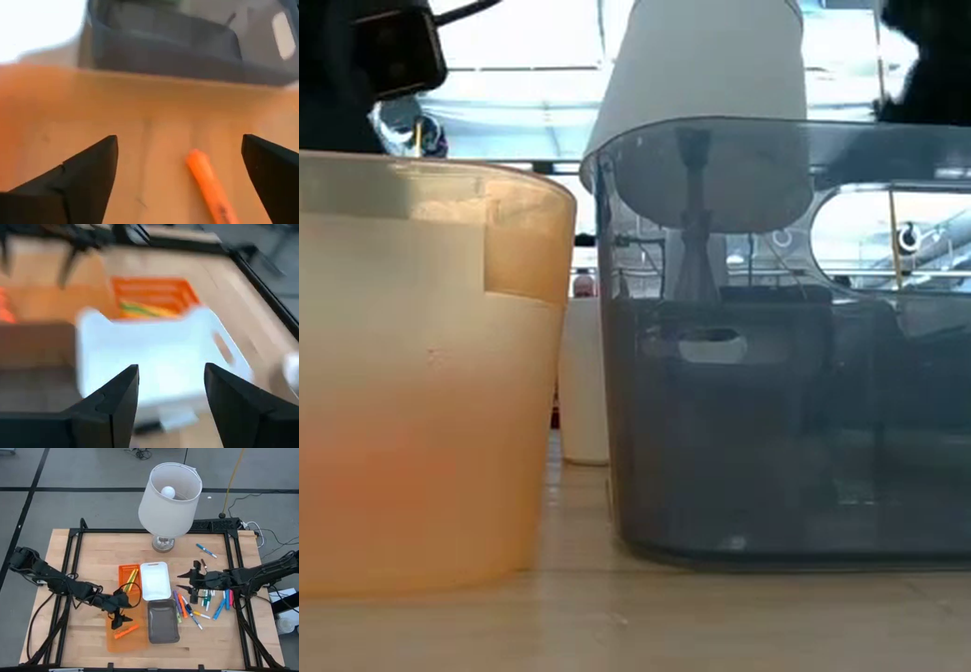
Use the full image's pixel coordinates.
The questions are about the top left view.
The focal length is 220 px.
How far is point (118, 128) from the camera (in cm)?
19.8
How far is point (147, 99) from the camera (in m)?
0.21
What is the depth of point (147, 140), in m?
0.20
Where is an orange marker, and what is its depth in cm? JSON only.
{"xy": [211, 187], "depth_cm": 18.4}
